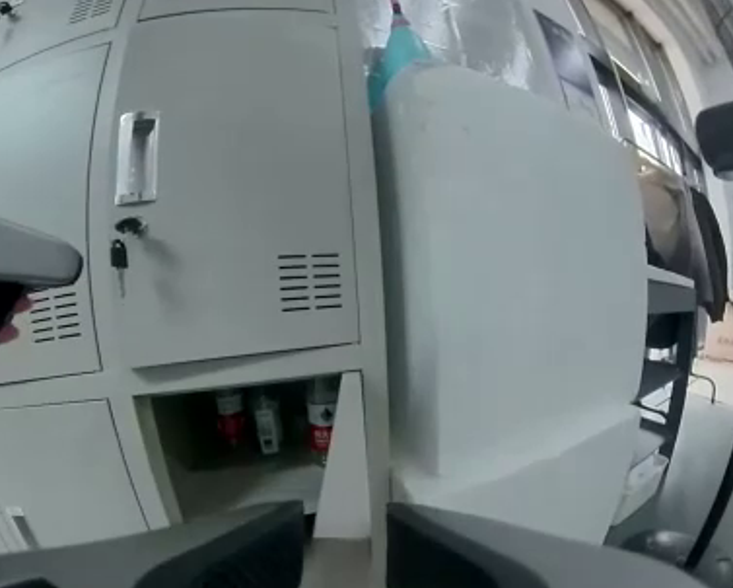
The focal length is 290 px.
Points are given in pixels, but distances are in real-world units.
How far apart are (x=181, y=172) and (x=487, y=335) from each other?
1.230ft

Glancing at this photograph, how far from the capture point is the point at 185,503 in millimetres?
337

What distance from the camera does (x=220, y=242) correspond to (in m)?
0.280

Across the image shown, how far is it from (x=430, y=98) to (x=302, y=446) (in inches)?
23.94

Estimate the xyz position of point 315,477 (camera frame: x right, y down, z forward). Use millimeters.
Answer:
(-84, 310, 428)

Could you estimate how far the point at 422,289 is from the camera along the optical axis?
1.075ft

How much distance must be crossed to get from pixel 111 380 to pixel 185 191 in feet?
0.707

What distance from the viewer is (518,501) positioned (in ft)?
1.017

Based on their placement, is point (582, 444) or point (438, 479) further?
point (582, 444)

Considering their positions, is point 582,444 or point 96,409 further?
point 582,444

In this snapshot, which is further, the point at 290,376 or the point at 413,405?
the point at 413,405

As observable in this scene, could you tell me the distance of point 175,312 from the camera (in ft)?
0.847

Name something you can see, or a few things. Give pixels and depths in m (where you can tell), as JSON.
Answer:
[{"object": "white cabinet", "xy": [498, 296], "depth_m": 0.334}, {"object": "open locker door", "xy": [343, 435]}]

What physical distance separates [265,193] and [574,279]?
1.372ft

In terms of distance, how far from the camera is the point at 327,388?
47.8 centimetres

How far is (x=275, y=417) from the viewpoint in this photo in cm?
51.1

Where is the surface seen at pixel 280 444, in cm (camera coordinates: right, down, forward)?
(-17.5, 30.4, 52.8)

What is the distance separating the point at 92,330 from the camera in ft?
0.782
